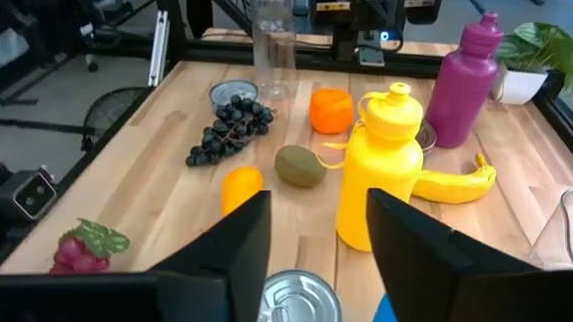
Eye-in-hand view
If you measured from the camera, would the spot at pixel 532,301 or the spot at pixel 383,149 be closer? The spot at pixel 532,301.
Could you estimate how far the spot at pixel 330,86 is from the camera (centimetres)? 64.1 cm.
What's the camera's distance to the spot at pixel 219,96 (centimetres)? 55.6 cm.
which of the spot at pixel 81,73 and the spot at pixel 295,198 does the camera see from farther away The spot at pixel 81,73.
The spot at pixel 330,86 to the spot at pixel 20,139, how far (centimetres)? 195.5 cm.
What depth would a depth sensor at the camera report for the spot at pixel 20,139 (centimetres)? 181.6 cm.
What's the spatial distance between the spot at pixel 295,198 and the spot at pixel 219,96 (centimetres)? 24.0 cm.
